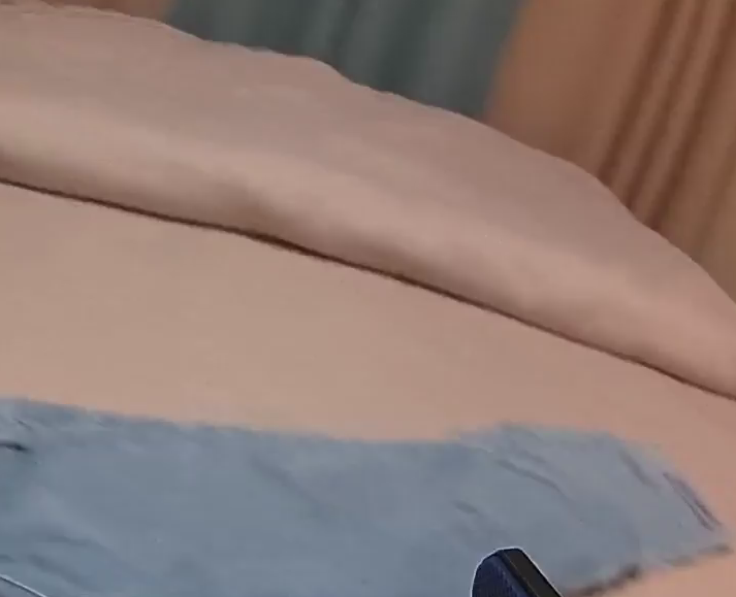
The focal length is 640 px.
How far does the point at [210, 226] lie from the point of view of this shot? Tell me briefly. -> Somewhere near 0.427 m.
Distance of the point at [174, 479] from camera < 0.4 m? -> Yep.
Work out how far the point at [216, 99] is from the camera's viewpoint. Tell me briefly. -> The point at [216, 99] sits about 0.526 m away.
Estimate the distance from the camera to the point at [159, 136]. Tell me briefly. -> Maybe 0.431 m.
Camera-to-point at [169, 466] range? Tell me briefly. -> Approximately 0.205 m.
